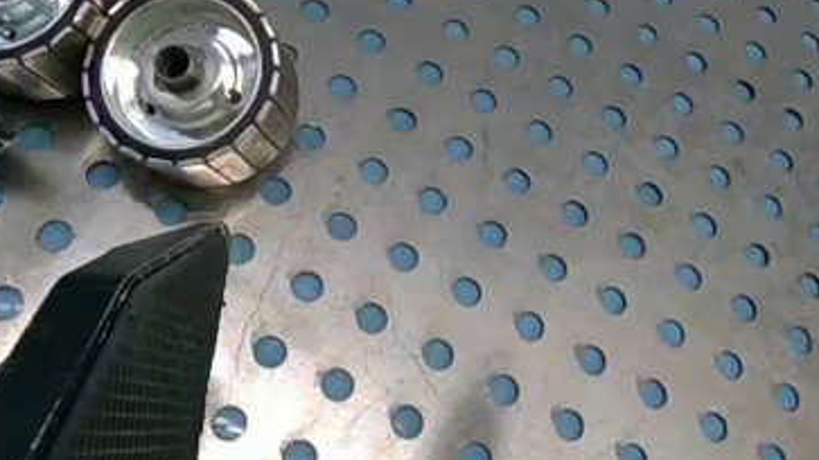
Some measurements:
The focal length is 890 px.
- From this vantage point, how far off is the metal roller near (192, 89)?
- 176 mm
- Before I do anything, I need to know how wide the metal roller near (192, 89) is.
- 43 mm
